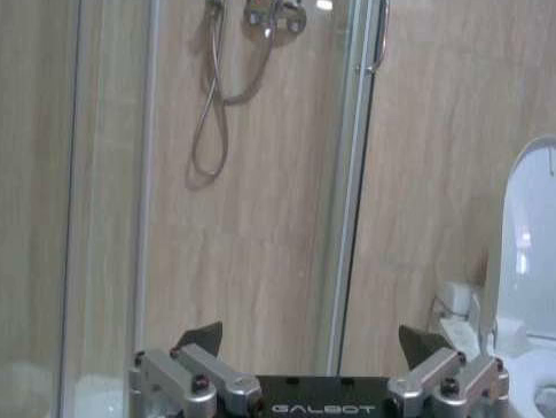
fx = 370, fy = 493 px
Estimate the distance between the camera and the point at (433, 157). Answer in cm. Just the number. 131.5
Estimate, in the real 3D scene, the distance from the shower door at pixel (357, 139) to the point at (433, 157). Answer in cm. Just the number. 54.3
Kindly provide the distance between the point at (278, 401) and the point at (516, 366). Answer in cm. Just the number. 110.5
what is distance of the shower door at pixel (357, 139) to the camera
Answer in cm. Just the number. 91.2
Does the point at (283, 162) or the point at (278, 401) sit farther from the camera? point at (283, 162)
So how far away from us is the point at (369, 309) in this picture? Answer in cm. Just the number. 134.5
